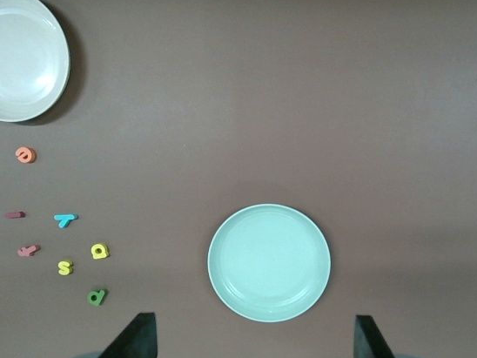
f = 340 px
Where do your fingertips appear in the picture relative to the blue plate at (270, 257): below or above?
Below.
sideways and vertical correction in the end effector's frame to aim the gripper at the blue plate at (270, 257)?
Left: 0.3 cm; down: 8.2 cm.
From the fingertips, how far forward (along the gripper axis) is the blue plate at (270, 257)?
Around 39.2 cm.
